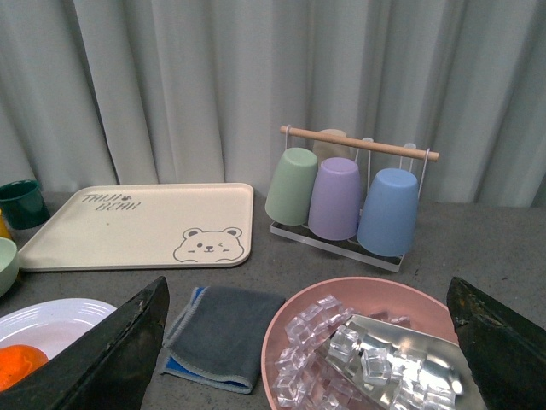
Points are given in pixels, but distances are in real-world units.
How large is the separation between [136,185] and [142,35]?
0.307 metres

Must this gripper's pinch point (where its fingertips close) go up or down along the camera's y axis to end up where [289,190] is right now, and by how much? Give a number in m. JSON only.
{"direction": "up", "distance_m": 0.052}

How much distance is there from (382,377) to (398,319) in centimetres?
7.9

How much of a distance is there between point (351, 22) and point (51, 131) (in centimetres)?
61.2

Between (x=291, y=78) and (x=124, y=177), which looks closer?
(x=291, y=78)

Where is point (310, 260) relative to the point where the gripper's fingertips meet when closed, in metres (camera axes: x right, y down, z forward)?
(0.053, 0.060, 0.455)

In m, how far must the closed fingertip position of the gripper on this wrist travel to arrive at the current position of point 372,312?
0.301

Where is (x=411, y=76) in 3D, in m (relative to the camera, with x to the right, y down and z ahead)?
(0.251, -0.241, 0.614)

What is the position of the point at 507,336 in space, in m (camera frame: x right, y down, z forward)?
(0.053, 0.029, 0.077)

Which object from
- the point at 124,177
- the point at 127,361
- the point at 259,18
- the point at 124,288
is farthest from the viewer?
the point at 124,177

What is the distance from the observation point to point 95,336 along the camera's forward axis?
0.242 ft

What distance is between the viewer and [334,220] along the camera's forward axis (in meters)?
0.495

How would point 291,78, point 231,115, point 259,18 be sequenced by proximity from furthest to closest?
point 231,115 > point 291,78 > point 259,18

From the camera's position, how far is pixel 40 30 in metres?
0.574

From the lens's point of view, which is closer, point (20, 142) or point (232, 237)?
point (232, 237)

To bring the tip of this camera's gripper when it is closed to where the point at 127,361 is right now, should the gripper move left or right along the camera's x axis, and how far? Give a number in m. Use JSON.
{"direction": "left", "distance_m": 0.041}

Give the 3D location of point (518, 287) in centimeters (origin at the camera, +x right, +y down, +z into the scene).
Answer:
(36.2, 11.5, 49.7)

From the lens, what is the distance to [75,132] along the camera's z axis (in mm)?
679

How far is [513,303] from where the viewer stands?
0.471 m

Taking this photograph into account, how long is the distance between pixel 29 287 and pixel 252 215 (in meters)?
0.382

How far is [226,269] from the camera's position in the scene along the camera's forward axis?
536 mm

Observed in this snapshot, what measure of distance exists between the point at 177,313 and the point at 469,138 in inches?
24.62

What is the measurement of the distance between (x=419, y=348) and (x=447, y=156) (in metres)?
0.518

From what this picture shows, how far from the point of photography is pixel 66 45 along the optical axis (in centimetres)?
59.5

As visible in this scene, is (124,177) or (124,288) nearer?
(124,288)

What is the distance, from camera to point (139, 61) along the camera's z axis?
2.041ft

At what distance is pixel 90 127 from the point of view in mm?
676
